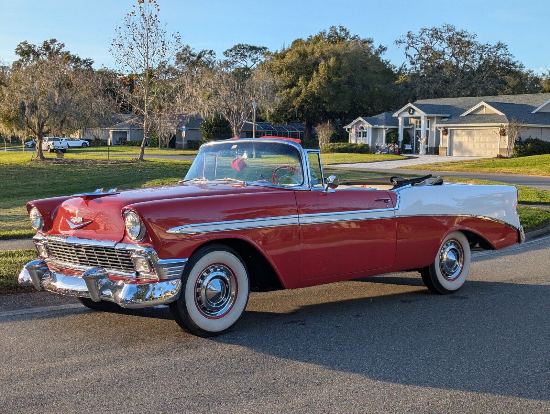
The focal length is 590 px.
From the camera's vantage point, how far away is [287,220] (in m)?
5.43

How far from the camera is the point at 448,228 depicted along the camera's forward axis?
674 centimetres

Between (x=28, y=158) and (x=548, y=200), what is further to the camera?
(x=28, y=158)

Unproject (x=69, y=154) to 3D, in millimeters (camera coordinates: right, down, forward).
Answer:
(-16778, -4261, 48656)

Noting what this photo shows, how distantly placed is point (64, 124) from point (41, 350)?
33.1m

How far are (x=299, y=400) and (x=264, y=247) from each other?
1.70 meters

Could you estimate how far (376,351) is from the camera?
15.8ft

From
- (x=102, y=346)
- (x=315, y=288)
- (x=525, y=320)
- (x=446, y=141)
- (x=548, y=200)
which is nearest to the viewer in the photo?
(x=102, y=346)

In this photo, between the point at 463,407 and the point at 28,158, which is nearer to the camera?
the point at 463,407

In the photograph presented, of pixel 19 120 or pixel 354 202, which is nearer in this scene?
pixel 354 202

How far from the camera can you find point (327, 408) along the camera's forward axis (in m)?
3.71

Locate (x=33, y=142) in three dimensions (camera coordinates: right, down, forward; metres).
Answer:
(-30.68, -8.13, 75.44)

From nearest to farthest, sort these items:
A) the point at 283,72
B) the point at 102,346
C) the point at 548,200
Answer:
1. the point at 102,346
2. the point at 548,200
3. the point at 283,72

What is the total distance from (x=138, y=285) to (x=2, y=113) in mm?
33061

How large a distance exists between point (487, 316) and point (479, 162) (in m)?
38.0

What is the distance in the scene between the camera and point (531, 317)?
5.86 metres

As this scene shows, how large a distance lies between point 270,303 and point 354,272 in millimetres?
1051

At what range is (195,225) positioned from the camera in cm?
486

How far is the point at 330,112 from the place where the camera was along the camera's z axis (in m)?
72.2

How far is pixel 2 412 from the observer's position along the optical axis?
3.59 metres

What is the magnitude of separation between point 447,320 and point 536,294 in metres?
1.69

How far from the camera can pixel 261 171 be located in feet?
19.6

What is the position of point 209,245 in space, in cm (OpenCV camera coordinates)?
(-55, 32, 504)
